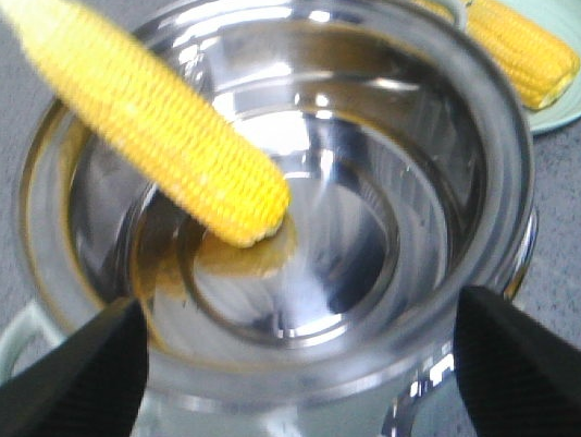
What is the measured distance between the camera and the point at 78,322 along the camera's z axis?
0.723 ft

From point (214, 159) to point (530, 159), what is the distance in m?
0.153

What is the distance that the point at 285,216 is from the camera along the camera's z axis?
0.349 metres

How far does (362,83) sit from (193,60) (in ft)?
0.344

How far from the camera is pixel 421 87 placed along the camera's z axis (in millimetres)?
301

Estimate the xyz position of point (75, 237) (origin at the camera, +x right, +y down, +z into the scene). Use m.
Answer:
(-0.102, 0.009, 0.260)

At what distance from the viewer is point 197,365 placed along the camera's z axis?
202 mm

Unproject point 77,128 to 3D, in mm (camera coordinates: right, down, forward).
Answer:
(-110, -47, 280)

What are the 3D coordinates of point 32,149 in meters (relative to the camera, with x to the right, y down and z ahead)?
(-0.127, -0.034, 0.267)

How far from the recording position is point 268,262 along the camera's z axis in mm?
333

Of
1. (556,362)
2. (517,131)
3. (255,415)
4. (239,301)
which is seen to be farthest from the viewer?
(239,301)

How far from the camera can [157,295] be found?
12.34 inches

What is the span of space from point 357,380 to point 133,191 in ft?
0.622

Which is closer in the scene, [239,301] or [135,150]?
[135,150]

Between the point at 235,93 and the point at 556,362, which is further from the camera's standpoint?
the point at 235,93

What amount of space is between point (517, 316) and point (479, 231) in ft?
0.410

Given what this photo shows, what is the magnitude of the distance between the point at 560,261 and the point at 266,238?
0.188 metres

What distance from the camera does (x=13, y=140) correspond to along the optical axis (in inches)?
17.57

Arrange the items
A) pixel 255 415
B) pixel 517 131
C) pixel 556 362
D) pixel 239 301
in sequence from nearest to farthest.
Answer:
pixel 556 362 < pixel 255 415 < pixel 517 131 < pixel 239 301

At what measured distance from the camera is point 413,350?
19.8cm

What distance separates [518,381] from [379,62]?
9.87 inches

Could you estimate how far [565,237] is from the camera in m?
0.352
